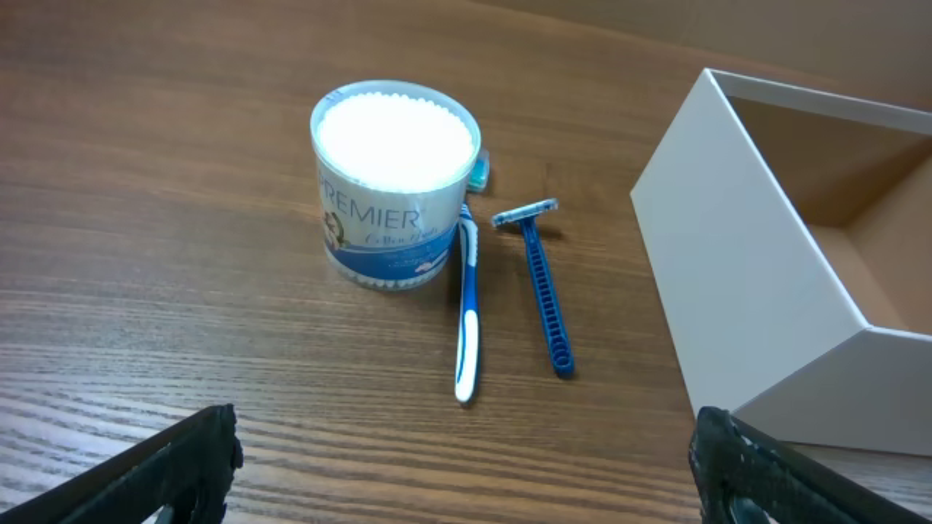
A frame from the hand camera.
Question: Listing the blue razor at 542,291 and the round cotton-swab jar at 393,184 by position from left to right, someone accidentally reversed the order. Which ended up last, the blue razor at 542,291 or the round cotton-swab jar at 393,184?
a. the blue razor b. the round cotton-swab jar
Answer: b. the round cotton-swab jar

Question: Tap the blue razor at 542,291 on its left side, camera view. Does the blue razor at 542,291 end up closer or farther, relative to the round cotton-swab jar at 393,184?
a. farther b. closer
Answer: a. farther

